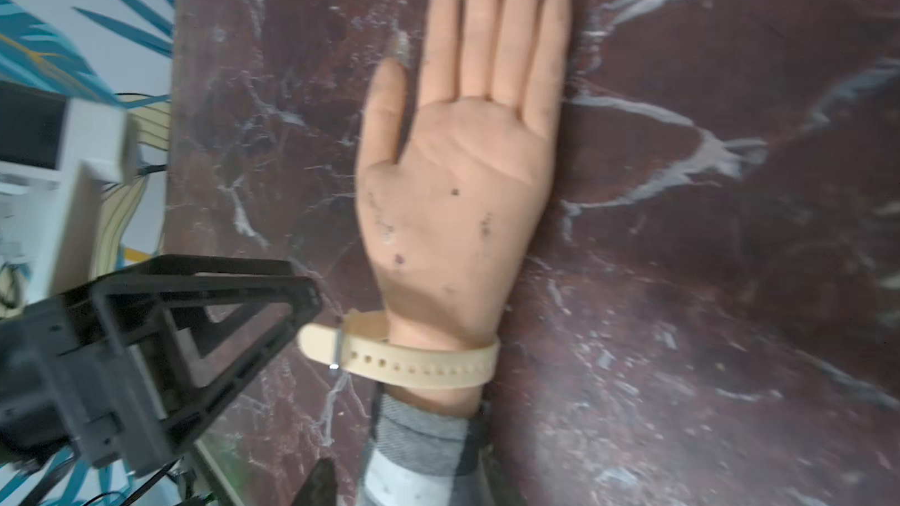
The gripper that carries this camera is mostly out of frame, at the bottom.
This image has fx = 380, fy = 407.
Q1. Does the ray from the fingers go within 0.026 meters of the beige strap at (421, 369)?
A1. Yep

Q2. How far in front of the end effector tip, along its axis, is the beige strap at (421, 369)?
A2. Around 2.1 inches to go.

